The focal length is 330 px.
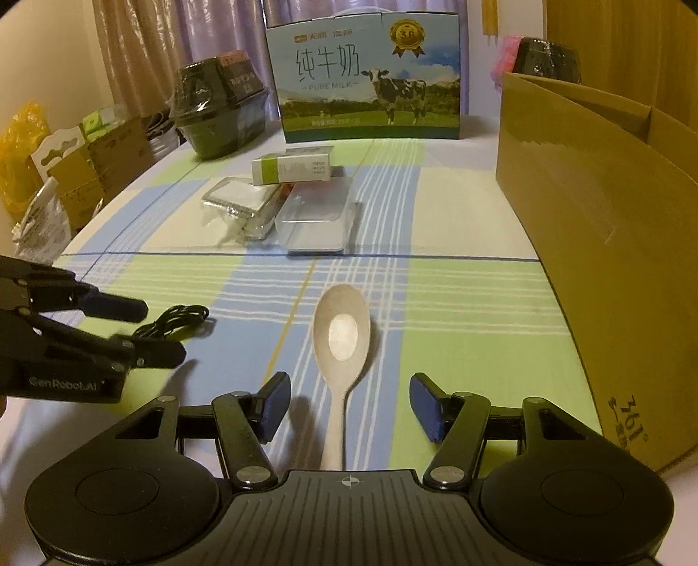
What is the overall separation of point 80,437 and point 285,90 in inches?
19.39

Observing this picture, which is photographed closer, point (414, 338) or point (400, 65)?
point (414, 338)

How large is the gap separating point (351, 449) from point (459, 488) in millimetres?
106

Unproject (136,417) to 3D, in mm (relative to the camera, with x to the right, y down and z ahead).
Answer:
(-58, 36, 71)

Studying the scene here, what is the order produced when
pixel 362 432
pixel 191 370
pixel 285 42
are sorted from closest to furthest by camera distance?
1. pixel 362 432
2. pixel 191 370
3. pixel 285 42

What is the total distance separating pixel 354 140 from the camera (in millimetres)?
473

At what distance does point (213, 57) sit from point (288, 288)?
0.432 m

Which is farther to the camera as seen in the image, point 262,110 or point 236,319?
point 262,110

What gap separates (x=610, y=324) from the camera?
0.431ft

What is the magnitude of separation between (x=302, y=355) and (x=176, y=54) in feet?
5.354

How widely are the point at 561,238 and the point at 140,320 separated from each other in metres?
0.308

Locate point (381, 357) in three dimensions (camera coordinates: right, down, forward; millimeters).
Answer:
(19, 43, 188)

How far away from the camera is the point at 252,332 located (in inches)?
8.38

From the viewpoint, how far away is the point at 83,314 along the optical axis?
0.249 meters

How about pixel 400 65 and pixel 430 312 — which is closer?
pixel 430 312

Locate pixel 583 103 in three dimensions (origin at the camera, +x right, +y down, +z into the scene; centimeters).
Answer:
(24.8, -19.7, 24.7)

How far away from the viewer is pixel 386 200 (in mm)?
322

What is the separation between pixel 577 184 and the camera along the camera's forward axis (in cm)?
15.8

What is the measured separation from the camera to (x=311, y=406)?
168 mm

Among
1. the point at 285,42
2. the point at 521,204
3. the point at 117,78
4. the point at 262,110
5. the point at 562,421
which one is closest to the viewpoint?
the point at 562,421

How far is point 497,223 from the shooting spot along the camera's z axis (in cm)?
27.8

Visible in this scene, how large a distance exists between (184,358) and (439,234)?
0.219 meters

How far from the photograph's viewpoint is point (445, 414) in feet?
0.311
